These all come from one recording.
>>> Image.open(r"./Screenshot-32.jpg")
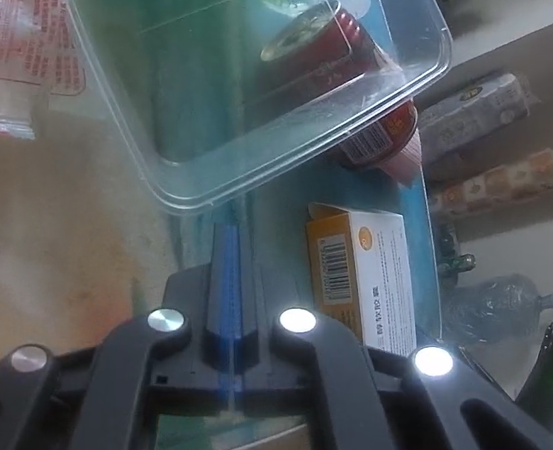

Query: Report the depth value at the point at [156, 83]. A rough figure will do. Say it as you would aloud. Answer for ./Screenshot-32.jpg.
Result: Nineteen centimetres.
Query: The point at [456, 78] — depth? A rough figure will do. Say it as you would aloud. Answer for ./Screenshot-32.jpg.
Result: One hundred thirty-six centimetres.
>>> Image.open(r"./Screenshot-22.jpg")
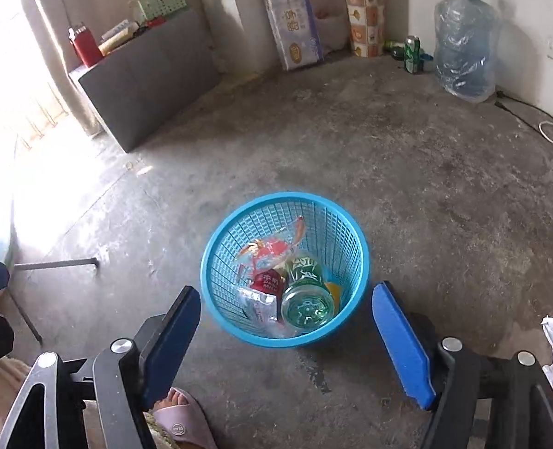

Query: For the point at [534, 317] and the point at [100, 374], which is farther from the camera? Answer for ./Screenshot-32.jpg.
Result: The point at [534, 317].
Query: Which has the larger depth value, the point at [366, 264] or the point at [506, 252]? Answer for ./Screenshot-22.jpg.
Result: The point at [506, 252].
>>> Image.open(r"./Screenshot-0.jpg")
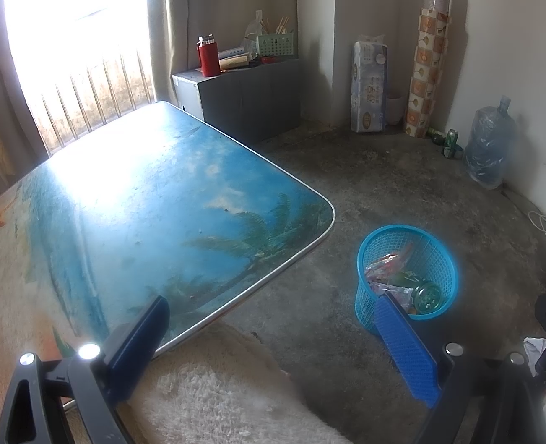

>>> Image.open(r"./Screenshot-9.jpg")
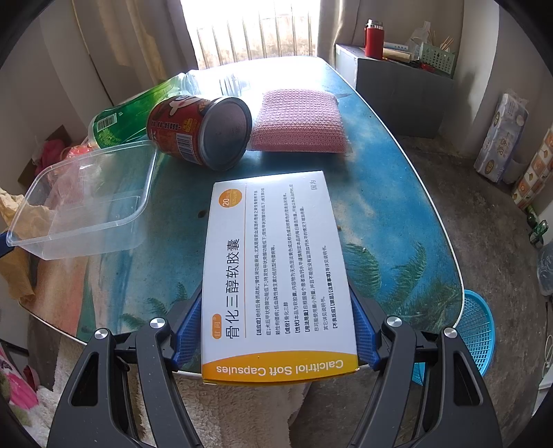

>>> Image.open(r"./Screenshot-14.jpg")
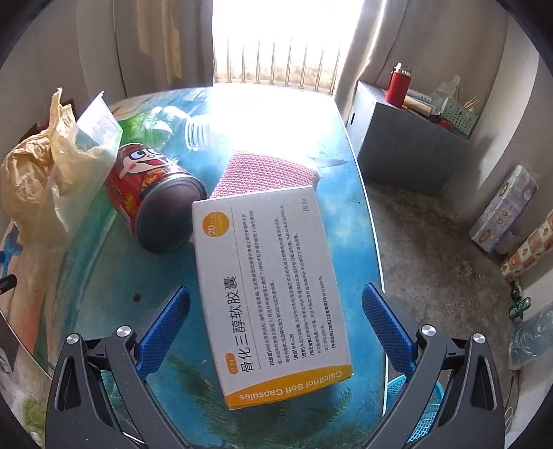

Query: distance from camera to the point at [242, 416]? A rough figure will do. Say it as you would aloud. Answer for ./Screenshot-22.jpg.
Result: Forty-seven centimetres.
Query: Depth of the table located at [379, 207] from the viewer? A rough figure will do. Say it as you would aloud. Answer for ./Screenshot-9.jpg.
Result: Fifteen centimetres.
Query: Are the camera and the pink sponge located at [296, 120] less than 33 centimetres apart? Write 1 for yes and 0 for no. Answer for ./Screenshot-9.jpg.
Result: 1
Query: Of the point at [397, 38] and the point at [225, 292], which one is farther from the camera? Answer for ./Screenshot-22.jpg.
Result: The point at [397, 38].
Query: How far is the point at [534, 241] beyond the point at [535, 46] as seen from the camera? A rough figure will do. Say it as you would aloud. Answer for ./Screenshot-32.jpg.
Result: Forty-two centimetres.
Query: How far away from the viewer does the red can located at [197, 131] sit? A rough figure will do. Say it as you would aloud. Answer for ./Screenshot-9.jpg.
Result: Fourteen centimetres.
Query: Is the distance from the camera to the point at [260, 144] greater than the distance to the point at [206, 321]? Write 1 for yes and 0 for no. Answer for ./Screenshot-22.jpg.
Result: 1
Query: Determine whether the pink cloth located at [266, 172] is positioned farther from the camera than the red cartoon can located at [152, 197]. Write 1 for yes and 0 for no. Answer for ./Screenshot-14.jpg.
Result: 1
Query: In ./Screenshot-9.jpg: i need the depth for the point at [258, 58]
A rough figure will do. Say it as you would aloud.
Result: One hundred sixty-one centimetres.
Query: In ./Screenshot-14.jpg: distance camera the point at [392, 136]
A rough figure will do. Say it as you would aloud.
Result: Seventy-three centimetres.
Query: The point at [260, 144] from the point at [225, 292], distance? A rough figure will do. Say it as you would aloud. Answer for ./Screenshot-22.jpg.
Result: Fifty-nine centimetres.
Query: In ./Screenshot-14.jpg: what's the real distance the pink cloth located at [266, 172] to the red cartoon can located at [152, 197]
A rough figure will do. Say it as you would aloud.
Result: Ten centimetres.
